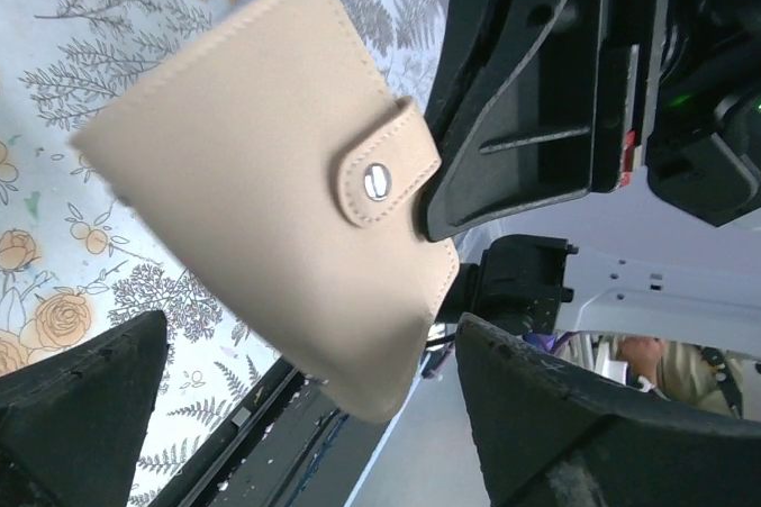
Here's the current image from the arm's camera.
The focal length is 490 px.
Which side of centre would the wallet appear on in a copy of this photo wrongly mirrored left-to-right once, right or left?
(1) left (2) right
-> (2)
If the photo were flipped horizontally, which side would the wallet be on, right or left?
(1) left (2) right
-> (2)
